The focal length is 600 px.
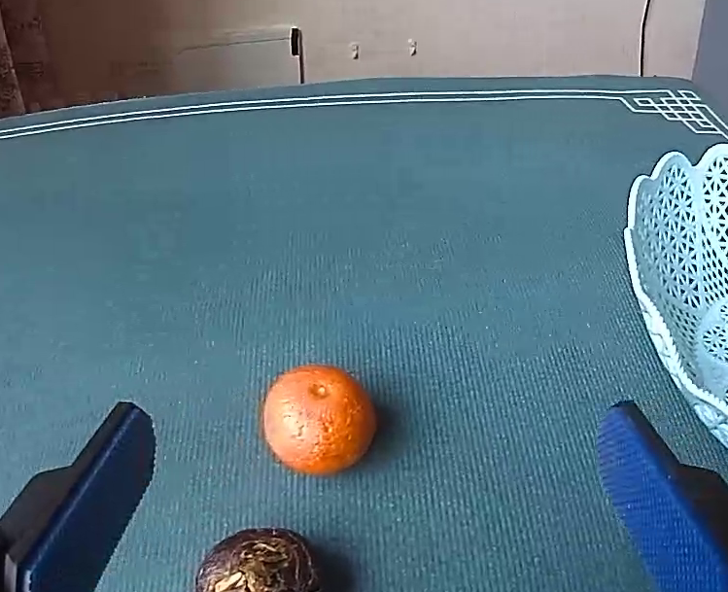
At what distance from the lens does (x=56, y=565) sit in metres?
0.070

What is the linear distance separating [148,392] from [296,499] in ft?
0.261

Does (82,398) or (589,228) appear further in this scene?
(589,228)

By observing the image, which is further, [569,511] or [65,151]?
[65,151]

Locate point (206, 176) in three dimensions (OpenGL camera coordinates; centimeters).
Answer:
(-9.8, 7.3, -35.6)

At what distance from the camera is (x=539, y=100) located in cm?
44.0

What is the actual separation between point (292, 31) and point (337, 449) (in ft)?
4.177

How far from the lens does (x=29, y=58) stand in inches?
43.76

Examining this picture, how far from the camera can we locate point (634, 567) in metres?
0.183

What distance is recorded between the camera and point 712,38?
134.0 cm

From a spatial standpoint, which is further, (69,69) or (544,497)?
(69,69)

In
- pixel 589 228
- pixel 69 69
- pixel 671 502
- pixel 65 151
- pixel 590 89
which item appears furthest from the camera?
pixel 69 69

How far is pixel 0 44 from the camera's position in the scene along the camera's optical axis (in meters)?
0.828

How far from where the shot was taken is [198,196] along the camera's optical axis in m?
0.341

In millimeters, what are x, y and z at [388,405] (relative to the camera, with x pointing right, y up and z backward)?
(10, -44, -238)

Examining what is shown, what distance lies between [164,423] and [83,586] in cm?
15.7

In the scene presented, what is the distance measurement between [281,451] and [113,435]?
0.112 m

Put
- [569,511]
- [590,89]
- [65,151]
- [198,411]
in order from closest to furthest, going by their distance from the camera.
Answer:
[569,511]
[198,411]
[65,151]
[590,89]

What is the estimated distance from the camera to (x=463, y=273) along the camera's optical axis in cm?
29.5

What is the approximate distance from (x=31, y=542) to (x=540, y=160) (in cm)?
36.7

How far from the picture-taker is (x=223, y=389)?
0.242 m

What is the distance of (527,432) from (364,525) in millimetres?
75

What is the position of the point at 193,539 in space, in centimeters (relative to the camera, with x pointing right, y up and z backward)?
(-6.0, -8.7, -19.4)
